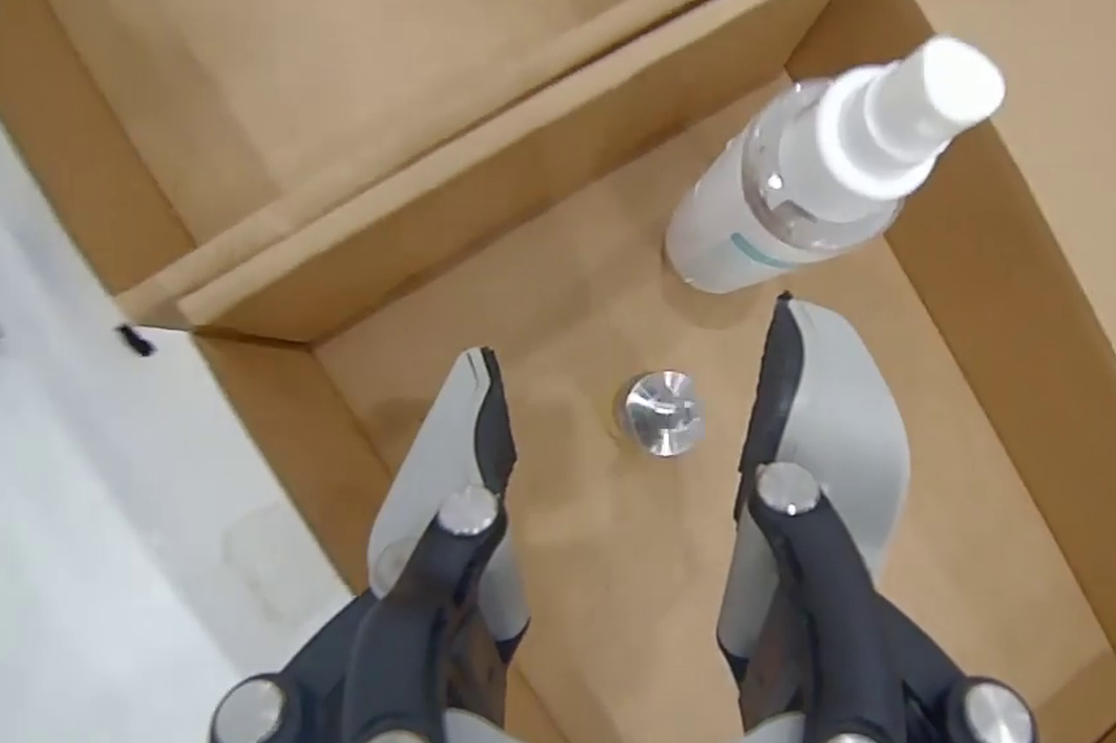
Width-wise, the small metal disc comes in at 26mm.
Between the upright bottle and the small metal disc, the one that comes first in depth is the upright bottle.
